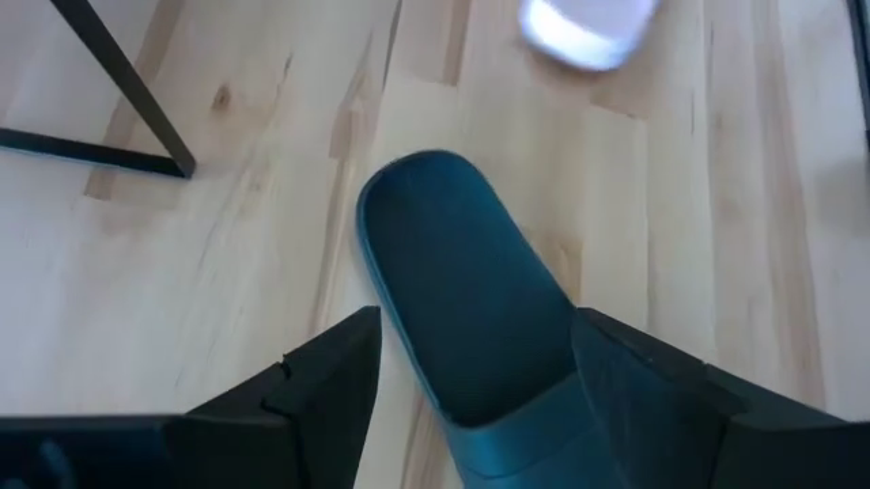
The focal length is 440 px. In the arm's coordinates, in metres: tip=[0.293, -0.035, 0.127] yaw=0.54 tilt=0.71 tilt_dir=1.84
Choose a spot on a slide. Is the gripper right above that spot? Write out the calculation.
Slide: at (462, 299)
Where the gripper would land: (414, 359)
Offset right in the image ~ 0.023 m
Offset up in the image ~ 0.028 m
Image right, in the arm's axes = (cos(yaw), sin(yaw)) = (cos(0.54), sin(0.54)) = (0.858, 0.514)
Image up, in the arm's axes = (-sin(yaw), cos(yaw)) = (-0.514, 0.858)
Move = offset right * image right + offset up * image up = 0.023 * (0.858, 0.514) + 0.028 * (-0.514, 0.858) = (0.005, 0.036) m
Target = tip + move = (0.293, -0.035) + (0.005, 0.036) = (0.298, 0.001) m
Distance to move = sqrt(0.005**2 + 0.036**2) = 0.036 m
Lined up (within 0.02 m)? 0.036 >= 0.02, so no
